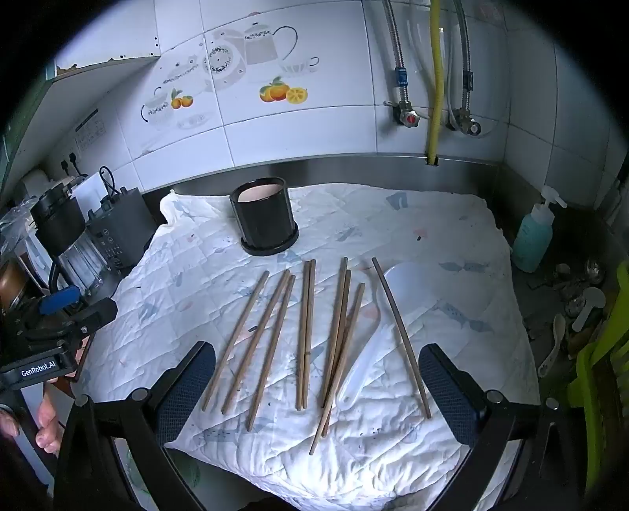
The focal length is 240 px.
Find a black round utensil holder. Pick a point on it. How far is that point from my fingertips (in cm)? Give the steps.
Where the fingertips would meet: pixel (317, 337), depth ≈ 12.9 cm
Black round utensil holder: pixel (260, 203), depth ≈ 36.2 cm
Forward = object depth - fingertip depth = 36.2 - 12.9 = 23.3 cm
Right of the fingertips ≈ -8.8 cm
Down from the fingertips ≈ -14.4 cm
Distance = sqrt(forward^2 + right^2 + down^2) = sqrt(23.3^2 + (-8.8)^2 + (-14.4)^2) = 28.8 cm
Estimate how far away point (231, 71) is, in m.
0.353
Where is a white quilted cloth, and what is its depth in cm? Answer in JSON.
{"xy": [188, 288], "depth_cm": 39.1}
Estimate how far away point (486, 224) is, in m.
0.386
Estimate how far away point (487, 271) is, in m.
0.321
